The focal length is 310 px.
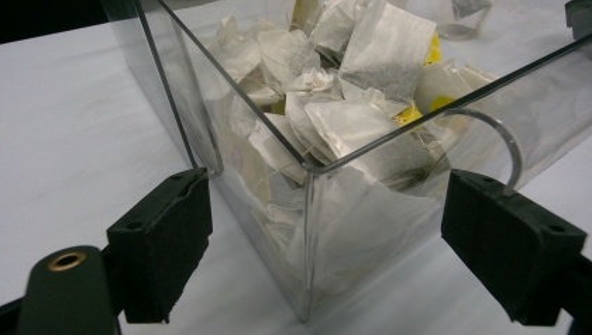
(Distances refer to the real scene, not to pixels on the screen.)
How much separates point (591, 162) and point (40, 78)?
434 mm

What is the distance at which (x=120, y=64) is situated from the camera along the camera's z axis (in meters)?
0.29

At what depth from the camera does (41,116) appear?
0.764 feet

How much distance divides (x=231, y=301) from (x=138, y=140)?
0.14m

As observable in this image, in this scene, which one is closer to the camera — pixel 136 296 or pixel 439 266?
pixel 136 296

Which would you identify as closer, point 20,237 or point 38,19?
point 20,237

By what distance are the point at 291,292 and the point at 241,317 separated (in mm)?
36

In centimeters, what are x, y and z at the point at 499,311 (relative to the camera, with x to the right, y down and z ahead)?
(8.8, 6.2, 13.0)

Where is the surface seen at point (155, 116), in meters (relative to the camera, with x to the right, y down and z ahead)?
(-0.106, -0.039, 0.231)

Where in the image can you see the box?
(309, 231)

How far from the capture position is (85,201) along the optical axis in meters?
0.17

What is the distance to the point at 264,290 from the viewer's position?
137mm

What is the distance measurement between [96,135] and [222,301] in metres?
0.16

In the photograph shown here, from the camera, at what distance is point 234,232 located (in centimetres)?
15.9

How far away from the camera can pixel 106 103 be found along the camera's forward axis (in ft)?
0.80

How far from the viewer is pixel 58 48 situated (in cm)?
31.9

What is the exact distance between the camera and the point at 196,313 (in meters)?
0.13

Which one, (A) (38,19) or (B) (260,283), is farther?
(A) (38,19)
